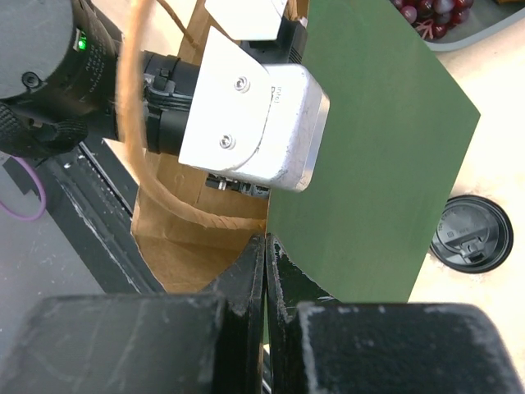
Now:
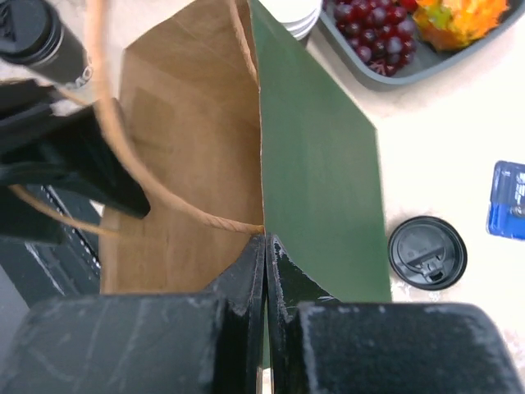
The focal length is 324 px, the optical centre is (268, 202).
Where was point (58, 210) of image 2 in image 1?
[108, 189]
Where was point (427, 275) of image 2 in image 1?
[466, 256]
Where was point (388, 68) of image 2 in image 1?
[437, 29]
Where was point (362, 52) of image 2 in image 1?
[407, 13]
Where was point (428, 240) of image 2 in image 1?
[471, 220]
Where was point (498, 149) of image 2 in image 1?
out of view
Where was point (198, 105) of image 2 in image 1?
hidden
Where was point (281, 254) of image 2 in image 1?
on the gripper
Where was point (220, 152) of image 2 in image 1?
hidden
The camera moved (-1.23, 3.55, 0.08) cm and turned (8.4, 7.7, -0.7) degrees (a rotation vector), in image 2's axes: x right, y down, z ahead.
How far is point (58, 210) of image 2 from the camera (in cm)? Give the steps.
Match in image 1: (108, 189)
Lens distortion: small
Without the rotation = (108, 189) rotated by (-8.4, -7.7, 0.7) degrees = (49, 235)
Shift in y = 235 − 210 = 25 px
Pixels from centre = 235 − 202 = 33 px
Depth = (focal length × move down − pixels from centre × move ahead) / shift = (324 × 3.55 − 33 × 0.08) / 25 = (1150.2 − 2.64) / 25 = 1147.56 / 25 = 45.9 cm
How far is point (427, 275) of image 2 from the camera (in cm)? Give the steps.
Match in image 1: (466, 256)
Lens distortion: small
Without the rotation = (466, 256) rotated by (-8.4, -7.7, 0.7) degrees = (415, 303)
Shift in y = 303 − 275 = 28 px
Pixels from centre = 303 − 202 = 101 px
Depth = (focal length × move down − pixels from centre × move ahead) / shift = (324 × 3.55 − 101 × 0.08) / 28 = (1150.2 − 8.08) / 28 = 1142.12 / 28 = 40.8 cm
